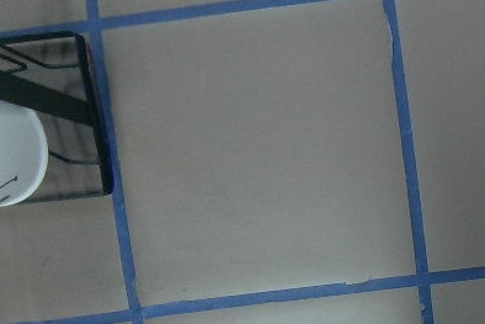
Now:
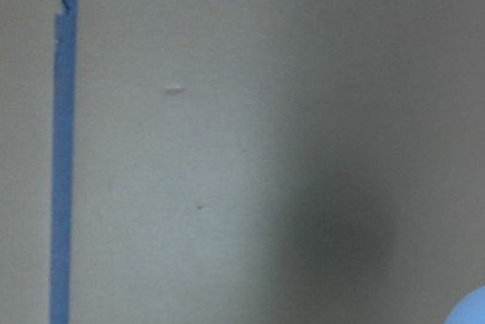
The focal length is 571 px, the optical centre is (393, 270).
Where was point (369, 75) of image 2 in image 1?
out of view
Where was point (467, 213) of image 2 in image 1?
out of view
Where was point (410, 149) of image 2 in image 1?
out of view
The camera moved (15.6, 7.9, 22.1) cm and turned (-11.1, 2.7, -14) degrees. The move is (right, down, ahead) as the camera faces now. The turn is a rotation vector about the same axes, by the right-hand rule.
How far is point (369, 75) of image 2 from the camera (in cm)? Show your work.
In image 1: out of view, so can't triangulate
Depth ≈ 26.3 cm
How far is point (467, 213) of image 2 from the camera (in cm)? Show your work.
In image 1: out of view, so can't triangulate
Depth ≈ 27.9 cm
